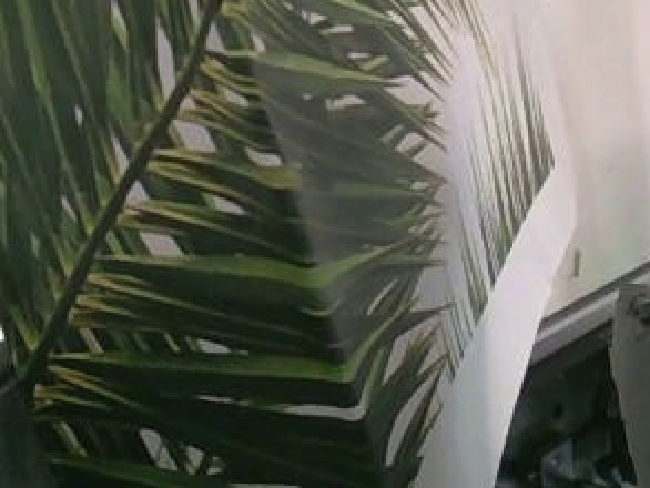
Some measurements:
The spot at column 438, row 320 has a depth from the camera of 13.2 cm.
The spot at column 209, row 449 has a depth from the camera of 11.0 cm.
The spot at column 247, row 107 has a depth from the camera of 10.1 cm.
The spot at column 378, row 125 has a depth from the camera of 12.4 cm.
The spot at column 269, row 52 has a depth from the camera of 10.4 cm.
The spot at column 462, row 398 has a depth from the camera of 13.7 cm.
